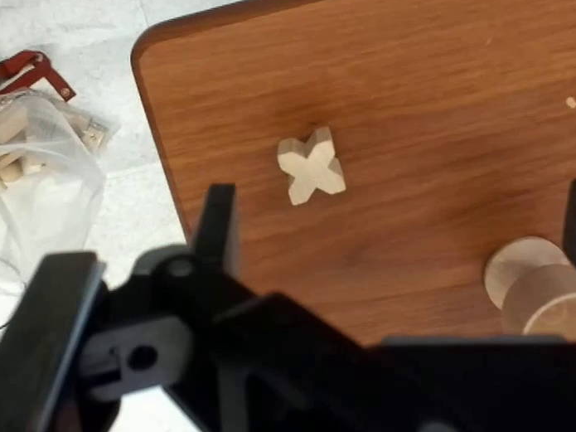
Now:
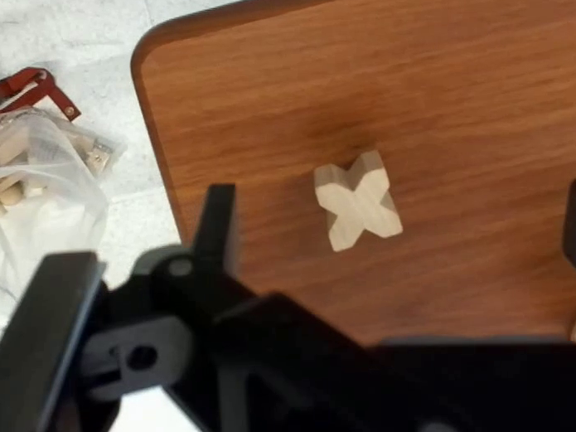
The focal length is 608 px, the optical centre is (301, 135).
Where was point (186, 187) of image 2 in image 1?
[176, 159]
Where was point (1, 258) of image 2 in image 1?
[4, 231]
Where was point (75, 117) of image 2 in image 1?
[71, 97]
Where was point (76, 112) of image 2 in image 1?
[71, 93]
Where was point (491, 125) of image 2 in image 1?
[418, 106]
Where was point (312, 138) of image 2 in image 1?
[277, 117]
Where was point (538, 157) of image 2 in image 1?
[455, 131]
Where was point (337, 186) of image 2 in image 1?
[295, 154]
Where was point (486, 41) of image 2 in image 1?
[413, 40]
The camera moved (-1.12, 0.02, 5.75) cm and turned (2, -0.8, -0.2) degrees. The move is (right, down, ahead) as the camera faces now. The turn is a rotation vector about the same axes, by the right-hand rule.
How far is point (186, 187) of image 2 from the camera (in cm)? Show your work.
Match in image 1: (176, 159)
Lens distortion: small
Without the rotation = (176, 159) rotated by (-2, 0.8, 0.2) degrees = (184, 180)
Shift in y = 180 − 187 = -7 px, too small to triangulate
Depth by eye ≈ 23.3 cm
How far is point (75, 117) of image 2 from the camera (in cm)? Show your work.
Match in image 1: (71, 97)
Lens distortion: small
Without the rotation = (71, 97) rotated by (-2, 0.8, 0.2) degrees = (81, 118)
Shift in x = 81 − 75 = 6 px, too small to triangulate
Depth by eye ≈ 101.2 cm
